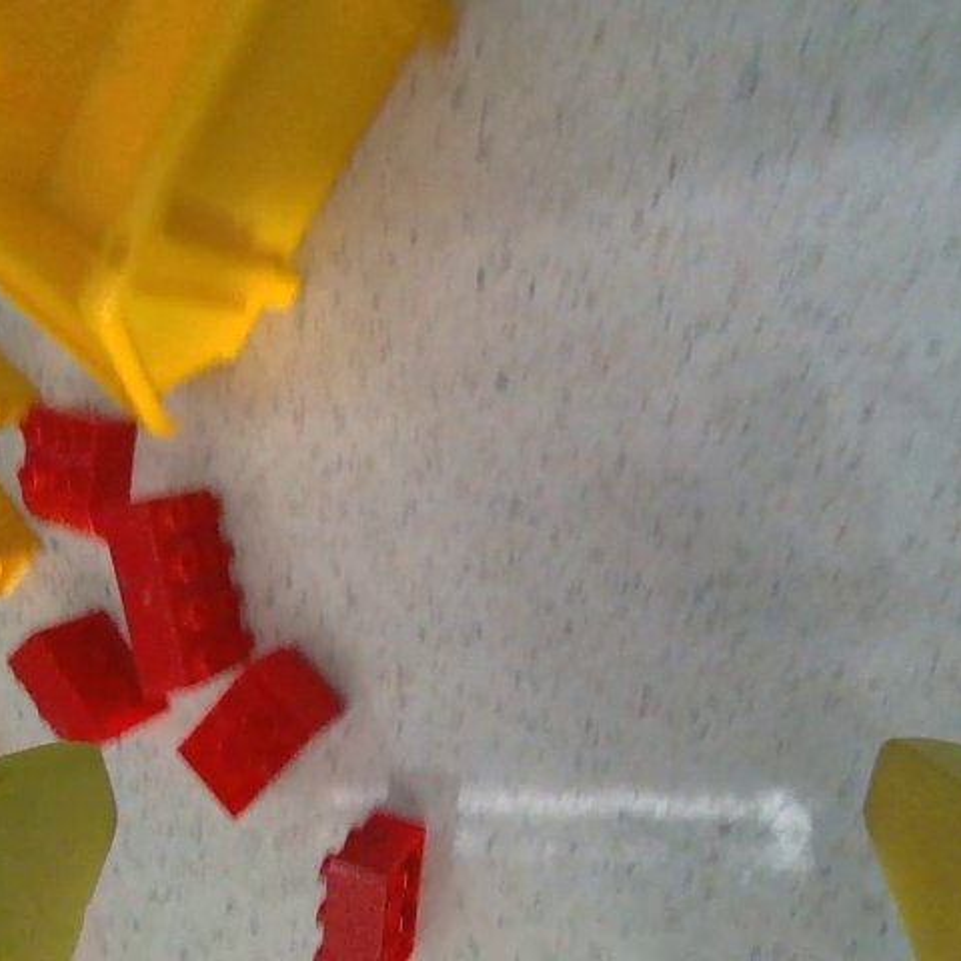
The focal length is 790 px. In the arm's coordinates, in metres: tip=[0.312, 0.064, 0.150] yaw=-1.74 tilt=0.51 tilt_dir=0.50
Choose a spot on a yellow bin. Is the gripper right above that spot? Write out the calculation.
Yellow bin: pixel (53, 189)
Spot straight below the gripper: (643, 577)
Gap right in the image ≈ -0.206 m
Gap up in the image ≈ 0.129 m
Image right, in the arm's axes = (cos(yaw), sin(yaw)) = (cos(-1.74), sin(-1.74)) = (-0.168, -0.986)
Image up, in the arm's axes = (-sin(yaw), cos(yaw)) = (0.986, -0.168)
Move = gap right × image right + gap up × image up = -0.206 × (-0.168, -0.986) + 0.129 × (0.986, -0.168) = (0.162, 0.181) m
Goal = tip + move = (0.312, 0.064) + (0.162, 0.181) = (0.474, 0.245) m
Distance to move = √(0.162² + 0.181²) = 0.243 m
Lined up (within 0.02 m)? 0.243 ≥ 0.02, so no
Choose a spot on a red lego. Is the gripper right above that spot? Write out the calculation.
Red lego: pixel (279, 705)
Spot straight below the gripper: (643, 577)
Gap right in the image ≈ -0.108 m
Gap up in the image ≈ -0.043 m
Image right, in the arm's axes = (cos(yaw), sin(yaw)) = (cos(-1.74), sin(-1.74)) = (-0.168, -0.986)
Image up, in the arm's axes = (-sin(yaw), cos(yaw)) = (0.986, -0.168)
Move = gap right × image right + gap up × image up = -0.108 × (-0.168, -0.986) + (-0.043) × (0.986, -0.168) = (-0.024, 0.114) m
Goal = tip + move = (0.312, 0.064) + (-0.024, 0.114) = (0.288, 0.178) m
Distance to move = √((-0.024)² + 0.114²) = 0.116 m
Lined up (within 0.02 m)? 0.116 ≥ 0.02, so no
